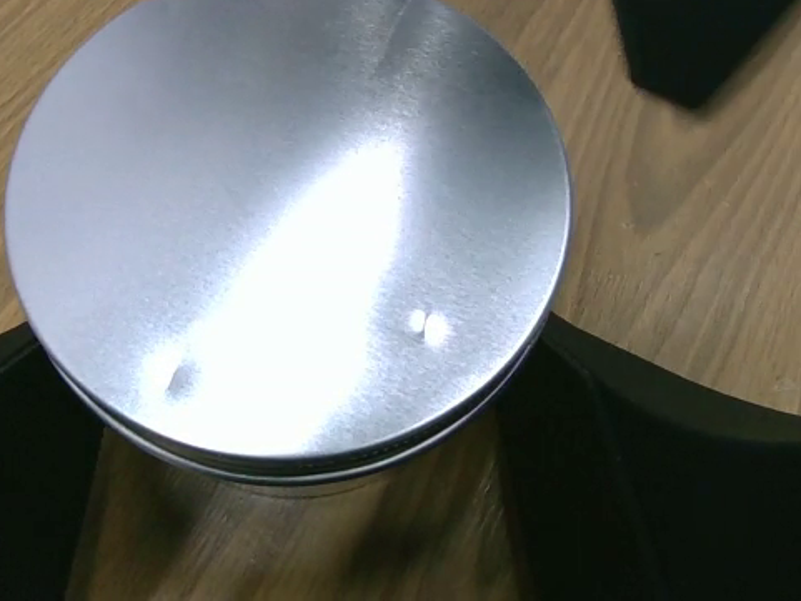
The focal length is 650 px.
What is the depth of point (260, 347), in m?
0.082
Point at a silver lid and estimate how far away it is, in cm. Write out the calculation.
Position in the image: (288, 202)
Edge pixels: (18, 141), (548, 300)
Size in pixels = sqrt((548 - 18)^2 + (300 - 141)^2) = 553 px
Actual size ≈ 7.8 cm
Distance from the camera = focal length * actual size / size in pixels = 650 * 7.8 / 553 = 9.2 cm
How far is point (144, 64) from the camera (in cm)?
10.2
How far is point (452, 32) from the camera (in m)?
0.105
